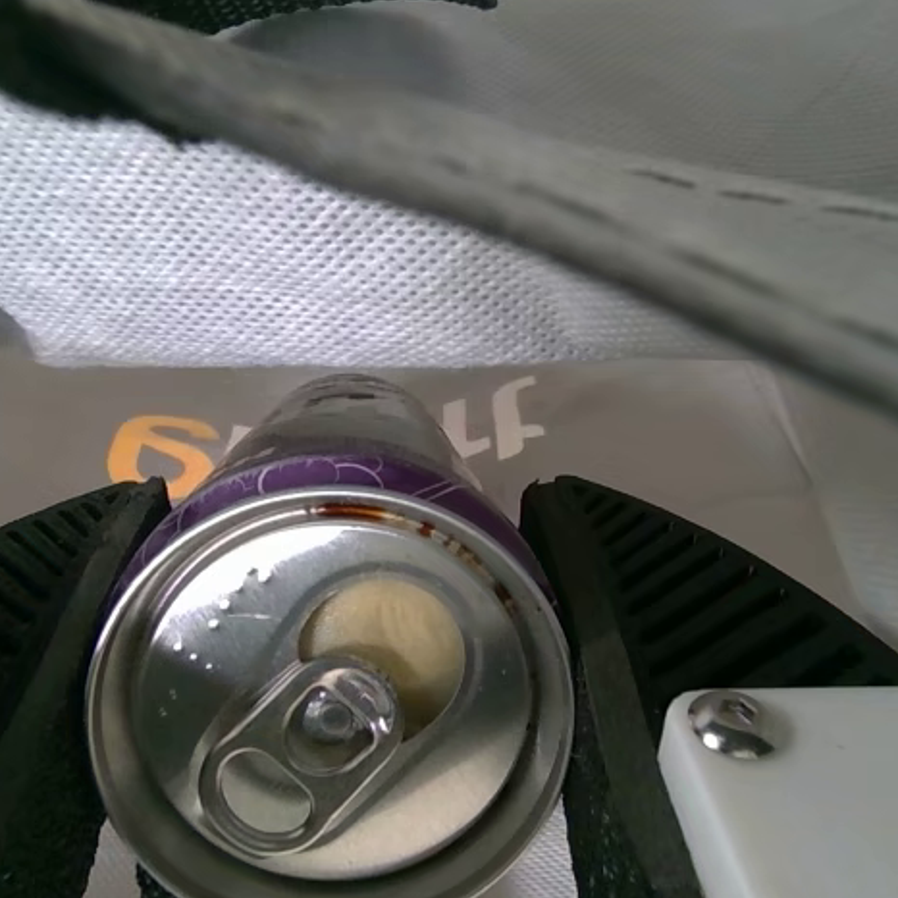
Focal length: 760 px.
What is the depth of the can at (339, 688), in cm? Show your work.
Actual span ≈ 5.5 cm
Edge pixels: (154, 874), (508, 520)
Span in the image = √((508 − 154)² + (874 − 520)²) = 501 px
Depth = focal length × actual span / span in the image = 760 × 5.5 / 501 = 8.3 cm
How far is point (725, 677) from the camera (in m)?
0.076
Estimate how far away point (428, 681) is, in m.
0.084
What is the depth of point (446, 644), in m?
0.084
